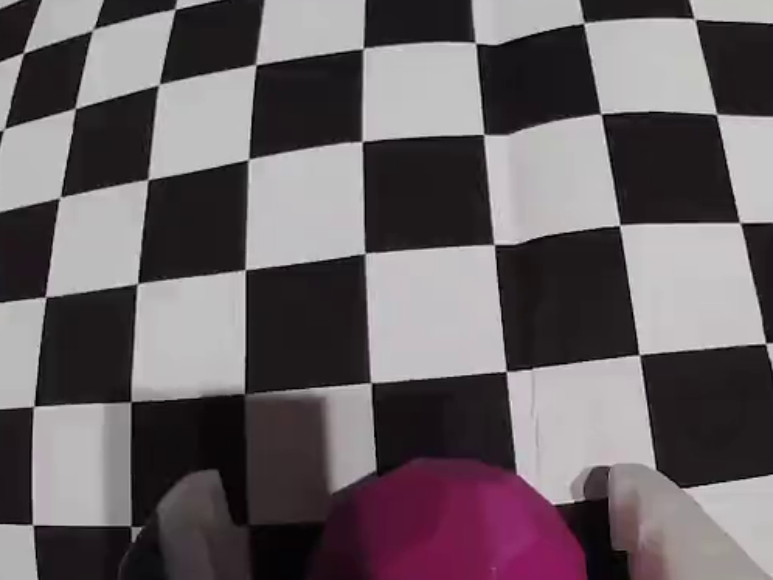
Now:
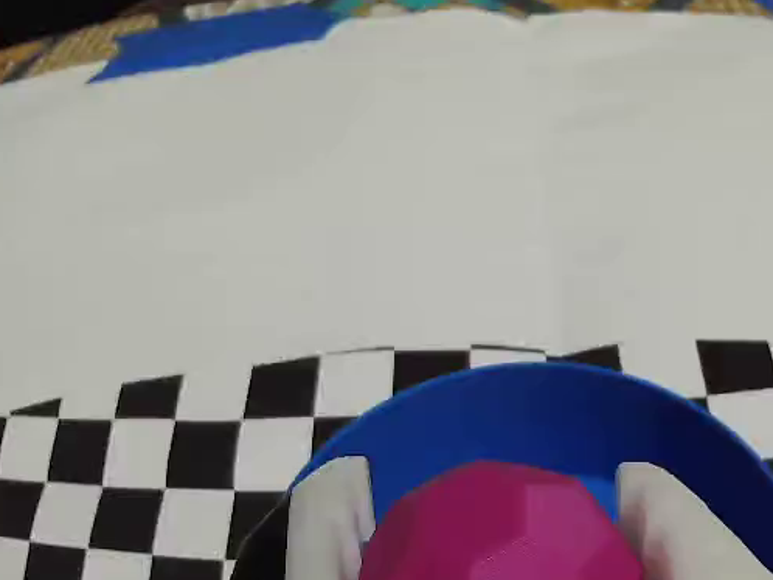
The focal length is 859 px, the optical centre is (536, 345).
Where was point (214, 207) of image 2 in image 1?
out of view
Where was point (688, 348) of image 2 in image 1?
out of view
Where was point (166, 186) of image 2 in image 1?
out of view
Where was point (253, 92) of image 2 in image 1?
out of view
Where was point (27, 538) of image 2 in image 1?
out of view
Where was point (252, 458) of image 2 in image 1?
out of view
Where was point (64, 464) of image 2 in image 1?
out of view
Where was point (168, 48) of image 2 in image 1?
out of view
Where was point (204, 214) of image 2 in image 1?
out of view
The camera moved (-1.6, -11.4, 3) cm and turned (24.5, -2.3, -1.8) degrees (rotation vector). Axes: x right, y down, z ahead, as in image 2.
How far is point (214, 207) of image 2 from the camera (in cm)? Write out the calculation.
Same point in image 1: out of view, so can't triangulate
Depth by eye ≈ 26.7 cm
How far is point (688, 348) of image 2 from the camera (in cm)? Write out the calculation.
Same point in image 1: out of view, so can't triangulate
Depth by eye ≈ 22.4 cm
